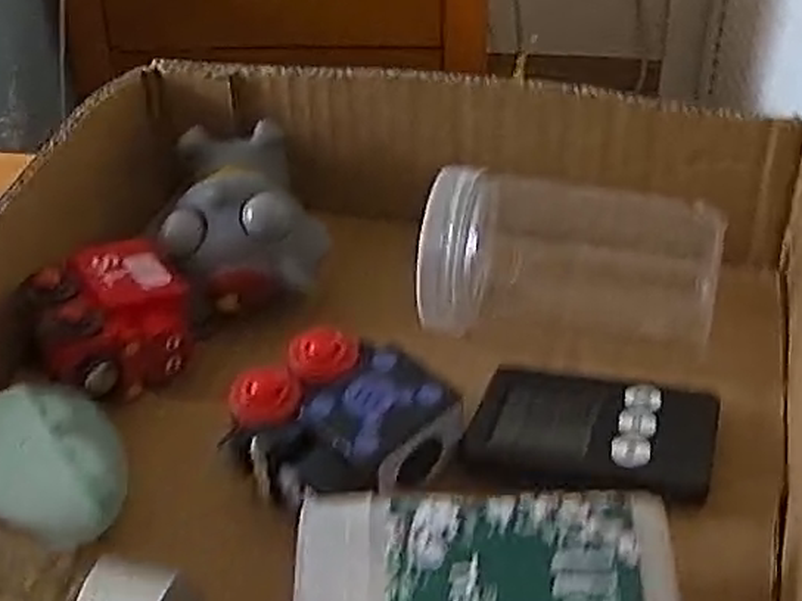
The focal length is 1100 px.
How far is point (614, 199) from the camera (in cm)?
32.7
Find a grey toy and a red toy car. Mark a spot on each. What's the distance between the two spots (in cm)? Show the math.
Grey toy: at (241, 215), depth ≈ 34.5 cm
Red toy car: at (115, 326), depth ≈ 31.9 cm
Difference across the image ≈ 5.0 cm
Depth difference = 34.5 − 31.9 = 2.6 cm
Distance = √(difference across the image² + depth difference²) = √(5.0² + 2.6²) = 5.6 cm
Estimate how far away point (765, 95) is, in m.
1.242
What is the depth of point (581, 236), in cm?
33.1
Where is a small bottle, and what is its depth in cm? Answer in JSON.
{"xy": [12, 569], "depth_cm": 24.3}
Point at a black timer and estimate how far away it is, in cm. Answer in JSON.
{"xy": [594, 436], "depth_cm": 30.4}
